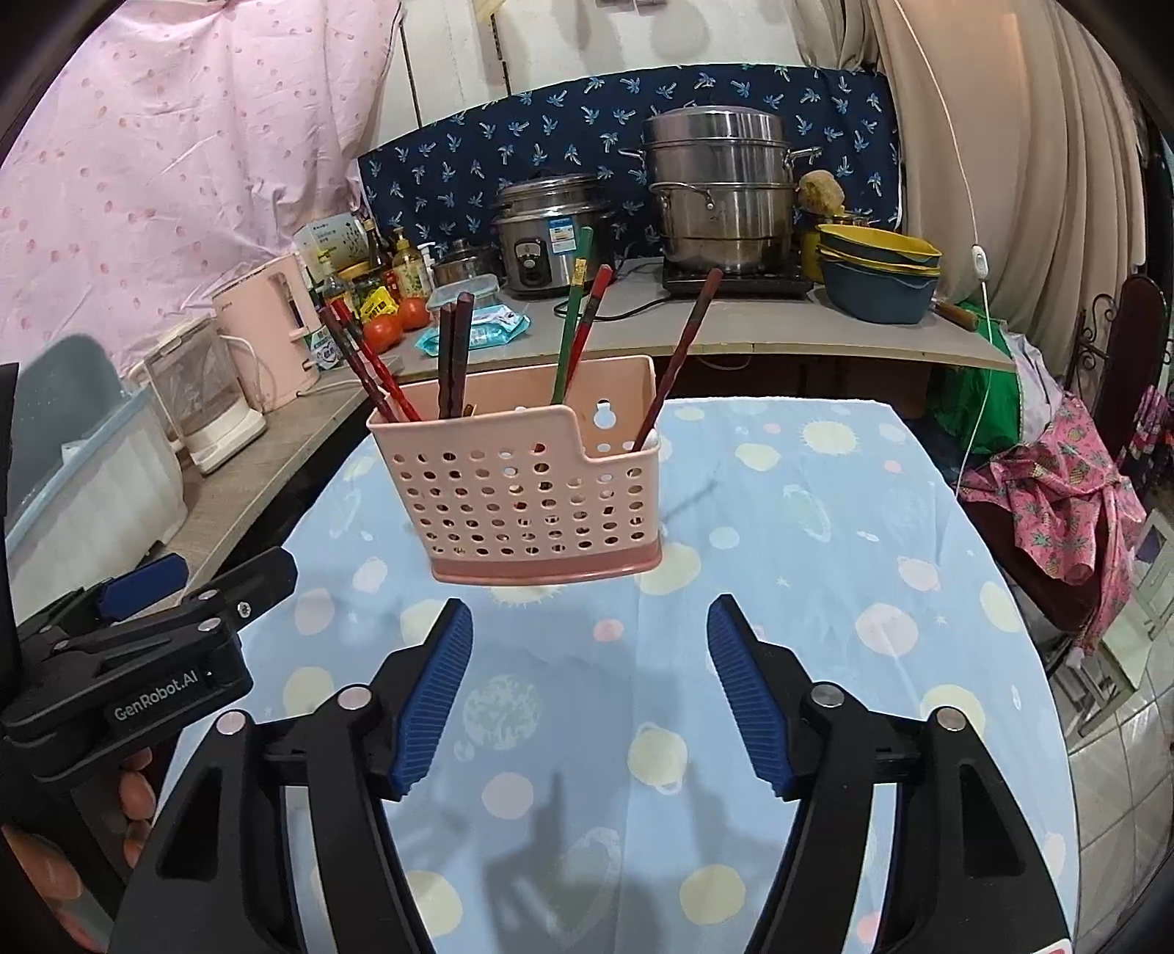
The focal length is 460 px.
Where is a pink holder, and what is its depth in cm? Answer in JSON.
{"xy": [527, 492], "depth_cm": 28.7}
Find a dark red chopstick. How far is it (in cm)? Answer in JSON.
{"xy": [601, 282], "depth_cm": 26.5}
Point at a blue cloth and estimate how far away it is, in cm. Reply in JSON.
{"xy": [593, 809], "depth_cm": 20.3}
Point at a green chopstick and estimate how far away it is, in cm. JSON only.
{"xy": [560, 392], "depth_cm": 28.9}
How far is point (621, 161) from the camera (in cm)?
89.2
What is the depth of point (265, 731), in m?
0.063
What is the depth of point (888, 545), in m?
0.308
